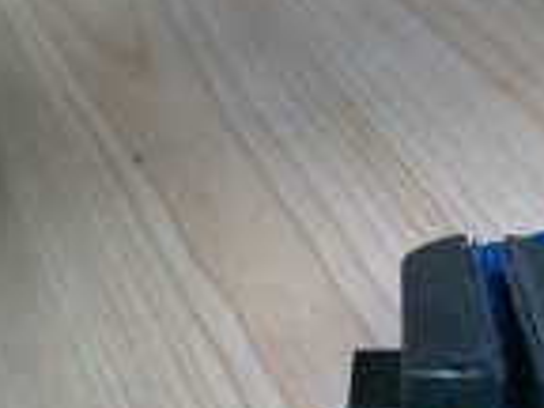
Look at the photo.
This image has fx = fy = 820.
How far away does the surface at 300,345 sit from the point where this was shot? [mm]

Estimated at 136 mm.

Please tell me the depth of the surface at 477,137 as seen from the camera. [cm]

Around 15.3 cm.

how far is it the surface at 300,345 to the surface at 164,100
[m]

Somewhere around 0.068 m.

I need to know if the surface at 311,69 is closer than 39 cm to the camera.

Yep

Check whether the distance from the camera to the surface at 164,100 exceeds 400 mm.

Nope

